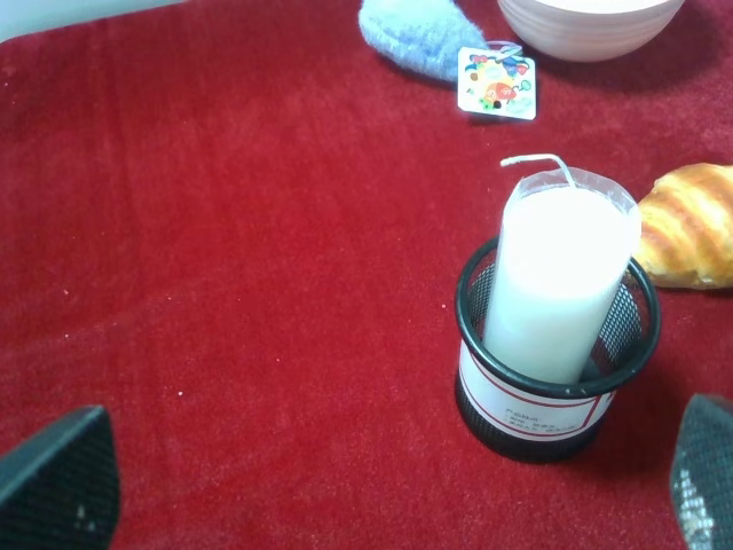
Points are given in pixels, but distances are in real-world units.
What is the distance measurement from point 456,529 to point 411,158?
0.252m

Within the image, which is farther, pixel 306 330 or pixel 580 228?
pixel 306 330

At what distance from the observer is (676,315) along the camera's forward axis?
410 millimetres

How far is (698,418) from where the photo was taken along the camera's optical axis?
0.115 m

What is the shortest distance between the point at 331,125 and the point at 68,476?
430 millimetres

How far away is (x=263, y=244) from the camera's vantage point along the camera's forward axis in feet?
1.491

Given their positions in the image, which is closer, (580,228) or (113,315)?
(580,228)

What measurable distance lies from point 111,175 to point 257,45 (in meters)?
0.164

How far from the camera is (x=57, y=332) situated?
1.397 feet

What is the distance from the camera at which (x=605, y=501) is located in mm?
354

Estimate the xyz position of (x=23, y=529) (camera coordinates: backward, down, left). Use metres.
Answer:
(-0.094, 0.034, 0.047)

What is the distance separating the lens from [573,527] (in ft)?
1.143

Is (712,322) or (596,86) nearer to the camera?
(712,322)

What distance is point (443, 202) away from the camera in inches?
18.34

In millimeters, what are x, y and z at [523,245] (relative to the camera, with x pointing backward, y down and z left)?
(-262, -13, -57)

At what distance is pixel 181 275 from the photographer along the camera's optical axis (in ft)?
1.458

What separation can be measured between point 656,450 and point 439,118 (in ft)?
0.888

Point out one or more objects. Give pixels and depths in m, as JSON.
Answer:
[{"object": "candle", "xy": [562, 282], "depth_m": 0.258}, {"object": "cup", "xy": [538, 402], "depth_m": 0.301}]
